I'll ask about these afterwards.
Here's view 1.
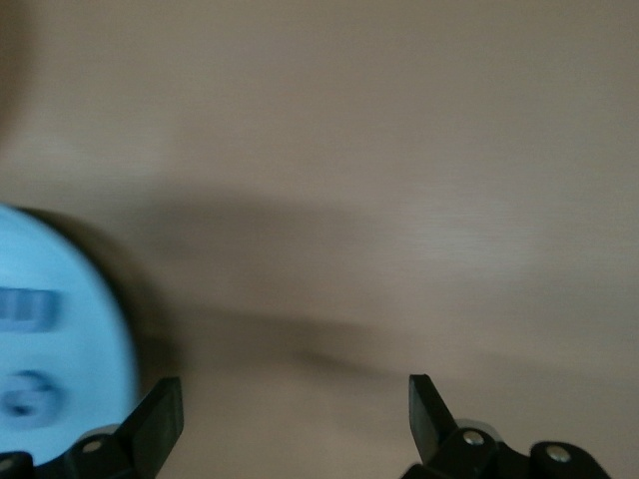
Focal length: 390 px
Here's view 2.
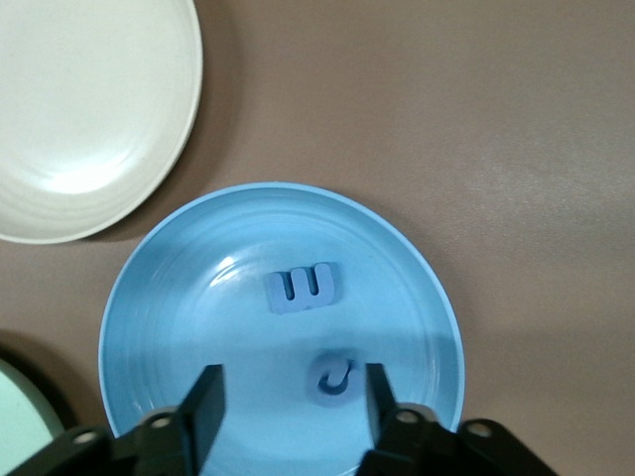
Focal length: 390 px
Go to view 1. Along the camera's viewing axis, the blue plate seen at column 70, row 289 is 213 millimeters out.
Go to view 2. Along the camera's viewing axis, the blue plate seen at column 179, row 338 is 226 millimeters out.
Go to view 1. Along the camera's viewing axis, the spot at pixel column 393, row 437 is 221 millimeters out.
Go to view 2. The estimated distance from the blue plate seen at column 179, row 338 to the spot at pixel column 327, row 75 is 176 millimeters.
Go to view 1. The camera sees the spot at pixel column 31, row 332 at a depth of 213 millimeters.
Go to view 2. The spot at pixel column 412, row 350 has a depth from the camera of 209 millimeters.
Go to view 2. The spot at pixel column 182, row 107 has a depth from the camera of 221 millimeters.
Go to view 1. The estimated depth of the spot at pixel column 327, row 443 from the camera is 222 millimeters.
